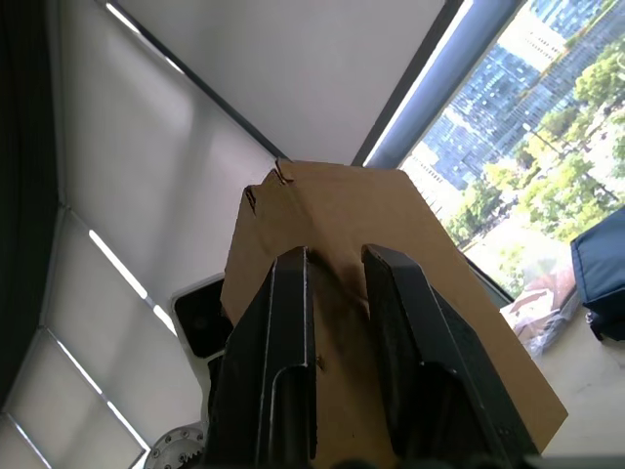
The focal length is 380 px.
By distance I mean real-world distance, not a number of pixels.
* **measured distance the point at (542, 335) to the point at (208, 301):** 48.5 centimeters.
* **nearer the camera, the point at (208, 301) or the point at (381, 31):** The point at (208, 301).
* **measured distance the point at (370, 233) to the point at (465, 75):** 110.7 centimeters.
